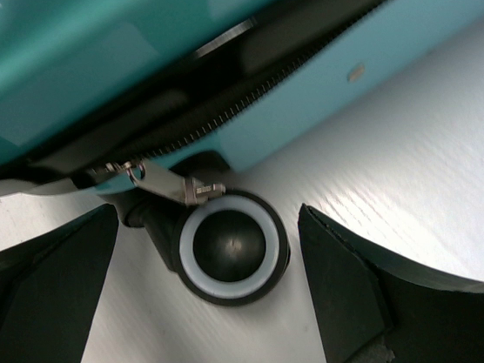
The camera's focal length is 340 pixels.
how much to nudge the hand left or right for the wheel 1.1 cm to the right
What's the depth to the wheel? 15.7 cm
